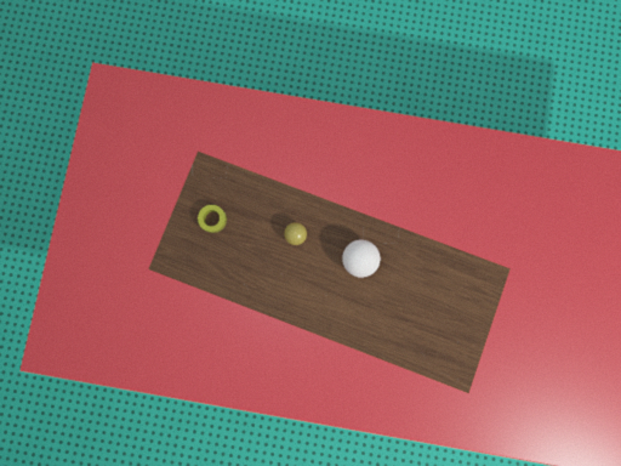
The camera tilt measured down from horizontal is 83°.
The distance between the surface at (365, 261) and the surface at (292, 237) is 5.6 inches.
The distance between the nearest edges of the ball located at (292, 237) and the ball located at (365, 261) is 3.0 inches.
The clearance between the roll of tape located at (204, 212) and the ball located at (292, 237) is 4.6 inches.
